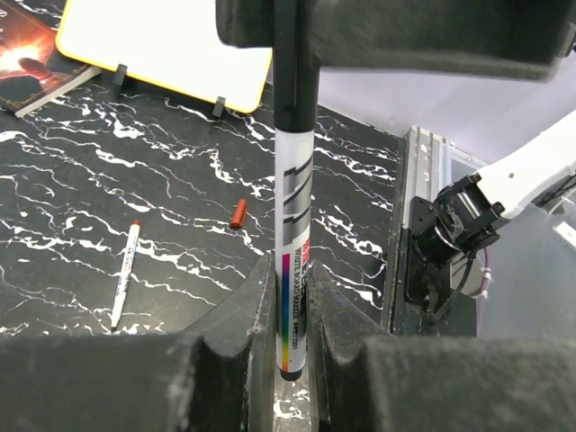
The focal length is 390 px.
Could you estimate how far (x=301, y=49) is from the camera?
0.297ft

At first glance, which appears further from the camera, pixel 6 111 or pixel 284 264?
pixel 6 111

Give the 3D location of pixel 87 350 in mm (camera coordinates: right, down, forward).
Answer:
(-17, 12, 34)

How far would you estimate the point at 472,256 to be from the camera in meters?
0.50

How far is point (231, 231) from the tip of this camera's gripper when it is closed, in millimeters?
367

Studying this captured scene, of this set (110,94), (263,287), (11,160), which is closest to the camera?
(263,287)

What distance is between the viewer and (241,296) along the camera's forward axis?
104mm

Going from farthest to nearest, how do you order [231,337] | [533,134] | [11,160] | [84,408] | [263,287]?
1. [533,134]
2. [11,160]
3. [263,287]
4. [231,337]
5. [84,408]

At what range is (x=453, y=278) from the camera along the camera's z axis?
0.56 metres

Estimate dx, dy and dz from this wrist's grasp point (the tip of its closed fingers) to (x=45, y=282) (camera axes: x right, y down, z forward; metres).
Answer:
(-0.253, 0.049, 0.256)

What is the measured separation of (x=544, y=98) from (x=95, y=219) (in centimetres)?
72.7

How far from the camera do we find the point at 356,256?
1.792 feet

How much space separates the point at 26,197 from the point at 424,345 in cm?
52.3

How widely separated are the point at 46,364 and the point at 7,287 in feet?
1.47

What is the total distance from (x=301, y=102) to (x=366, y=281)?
45.9 cm

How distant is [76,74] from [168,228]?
0.28 meters

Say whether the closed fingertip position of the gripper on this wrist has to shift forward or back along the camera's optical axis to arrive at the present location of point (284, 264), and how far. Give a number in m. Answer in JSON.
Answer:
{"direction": "back", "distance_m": 0.032}

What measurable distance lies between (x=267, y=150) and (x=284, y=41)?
1.723 feet

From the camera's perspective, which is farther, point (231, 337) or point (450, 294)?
point (450, 294)

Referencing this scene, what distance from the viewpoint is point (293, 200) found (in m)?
0.11

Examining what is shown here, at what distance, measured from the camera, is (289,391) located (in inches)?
16.39

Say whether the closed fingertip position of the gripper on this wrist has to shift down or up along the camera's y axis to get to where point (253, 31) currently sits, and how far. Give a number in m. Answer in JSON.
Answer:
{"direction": "up", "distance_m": 0.063}

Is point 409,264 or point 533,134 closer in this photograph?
point 409,264

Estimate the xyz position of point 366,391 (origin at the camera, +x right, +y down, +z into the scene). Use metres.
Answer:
(0.007, 0.015, 0.034)

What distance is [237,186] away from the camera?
1.814 ft

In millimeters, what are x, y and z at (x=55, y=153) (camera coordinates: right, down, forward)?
(-293, -79, 496)

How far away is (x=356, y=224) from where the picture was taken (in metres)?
0.58
